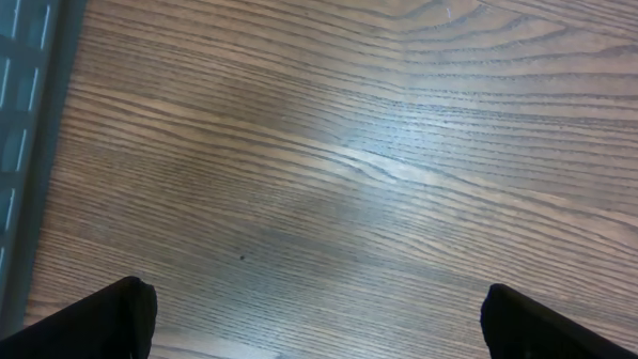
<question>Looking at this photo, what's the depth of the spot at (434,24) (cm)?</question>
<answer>24.6 cm</answer>
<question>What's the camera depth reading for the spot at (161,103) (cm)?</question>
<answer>24.9 cm</answer>
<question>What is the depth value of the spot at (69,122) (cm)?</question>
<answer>25.0 cm</answer>
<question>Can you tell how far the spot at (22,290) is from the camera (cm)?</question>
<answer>25.7 cm</answer>
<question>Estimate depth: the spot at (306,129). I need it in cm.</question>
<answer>25.1 cm</answer>
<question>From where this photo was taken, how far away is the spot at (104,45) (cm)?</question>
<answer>24.6 cm</answer>
